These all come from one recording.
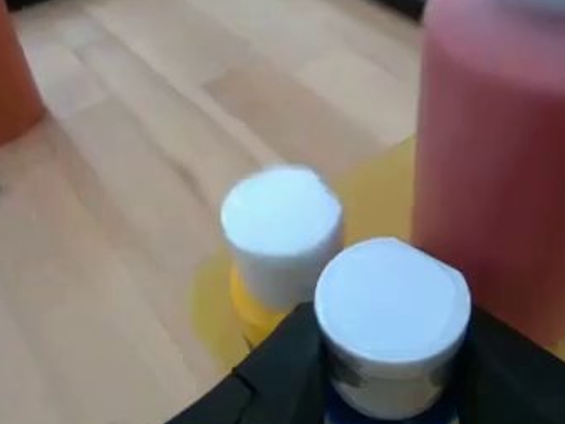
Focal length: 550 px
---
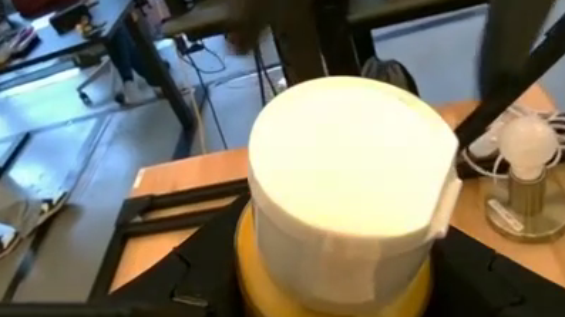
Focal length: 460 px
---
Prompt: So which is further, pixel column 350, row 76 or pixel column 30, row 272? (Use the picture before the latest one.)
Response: pixel column 350, row 76

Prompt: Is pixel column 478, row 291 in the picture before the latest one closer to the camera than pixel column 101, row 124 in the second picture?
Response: yes

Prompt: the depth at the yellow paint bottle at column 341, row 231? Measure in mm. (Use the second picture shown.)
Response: 52mm

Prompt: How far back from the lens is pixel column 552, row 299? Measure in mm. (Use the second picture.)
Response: 62mm

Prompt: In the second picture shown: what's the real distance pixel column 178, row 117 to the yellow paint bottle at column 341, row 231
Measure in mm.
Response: 2532mm

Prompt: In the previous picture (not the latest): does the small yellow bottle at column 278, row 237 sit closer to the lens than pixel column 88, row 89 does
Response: yes

